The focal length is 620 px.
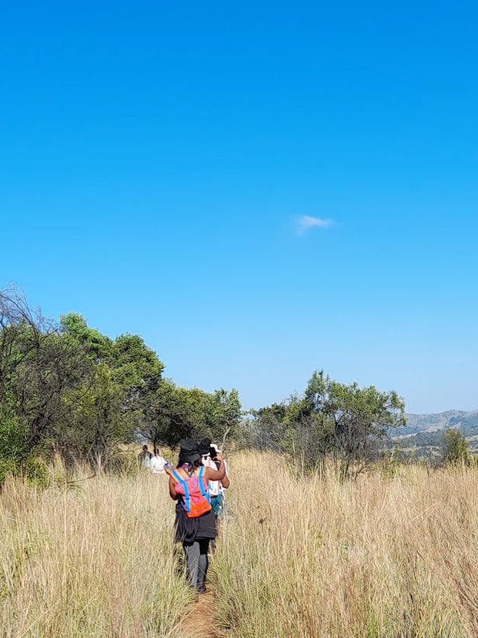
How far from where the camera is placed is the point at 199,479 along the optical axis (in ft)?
22.3

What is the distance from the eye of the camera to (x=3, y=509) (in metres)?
5.76

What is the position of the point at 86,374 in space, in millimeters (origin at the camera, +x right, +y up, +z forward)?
(-4088, -1659, 17143)

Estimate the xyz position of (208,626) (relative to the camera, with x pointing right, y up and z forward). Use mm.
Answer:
(-329, -3092, 5703)

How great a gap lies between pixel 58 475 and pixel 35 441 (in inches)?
70.9

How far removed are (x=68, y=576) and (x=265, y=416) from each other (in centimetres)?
2085

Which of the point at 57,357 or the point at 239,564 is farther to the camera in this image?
the point at 57,357

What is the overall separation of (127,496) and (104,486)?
0.37 metres

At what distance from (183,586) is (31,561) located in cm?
266

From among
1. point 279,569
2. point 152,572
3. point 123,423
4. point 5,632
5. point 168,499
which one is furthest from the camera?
point 123,423

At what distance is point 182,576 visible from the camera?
279 inches

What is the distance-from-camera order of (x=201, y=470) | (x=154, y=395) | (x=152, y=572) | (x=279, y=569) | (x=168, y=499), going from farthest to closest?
(x=154, y=395) → (x=168, y=499) → (x=201, y=470) → (x=152, y=572) → (x=279, y=569)

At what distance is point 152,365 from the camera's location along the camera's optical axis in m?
27.8

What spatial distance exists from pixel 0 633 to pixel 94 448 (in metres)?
12.5

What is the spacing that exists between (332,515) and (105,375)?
13.9 m

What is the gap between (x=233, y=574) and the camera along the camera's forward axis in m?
6.44

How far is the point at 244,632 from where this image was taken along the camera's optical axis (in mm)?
4883

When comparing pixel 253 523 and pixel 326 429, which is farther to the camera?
pixel 326 429

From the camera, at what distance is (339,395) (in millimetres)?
19176

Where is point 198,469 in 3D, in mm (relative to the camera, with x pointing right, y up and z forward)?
(-453, -1718, 6797)

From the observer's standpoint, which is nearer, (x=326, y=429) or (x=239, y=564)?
(x=239, y=564)

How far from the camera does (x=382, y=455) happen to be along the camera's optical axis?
15.0m

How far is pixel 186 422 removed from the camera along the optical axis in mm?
23685
